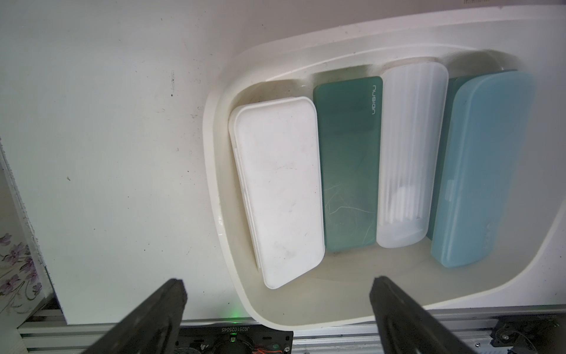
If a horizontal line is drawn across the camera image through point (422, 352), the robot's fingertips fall above it.
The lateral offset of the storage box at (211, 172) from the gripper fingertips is 5.7cm left.
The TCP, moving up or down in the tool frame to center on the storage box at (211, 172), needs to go 1.6cm up.
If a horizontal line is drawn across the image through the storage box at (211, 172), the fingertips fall below it.
